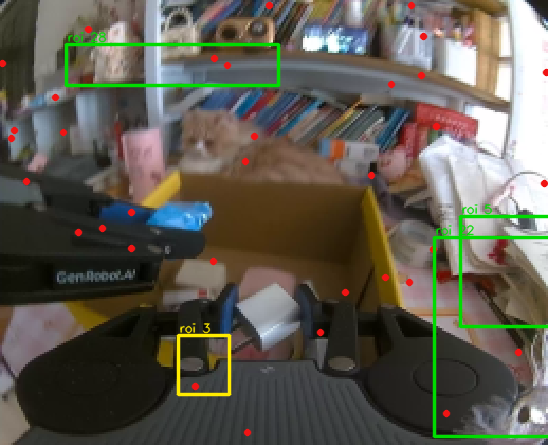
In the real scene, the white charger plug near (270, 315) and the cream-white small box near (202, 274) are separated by 18 cm, point to point.
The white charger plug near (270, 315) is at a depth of 11 cm.
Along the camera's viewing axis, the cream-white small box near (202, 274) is 28 cm out.
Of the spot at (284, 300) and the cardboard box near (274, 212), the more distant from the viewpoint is the cardboard box near (274, 212).
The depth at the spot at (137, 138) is 44 cm.
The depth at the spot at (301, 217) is 31 cm.
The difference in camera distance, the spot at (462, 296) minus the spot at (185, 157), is -26 cm.
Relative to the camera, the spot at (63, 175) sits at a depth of 53 cm.
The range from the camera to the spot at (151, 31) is 46 cm.
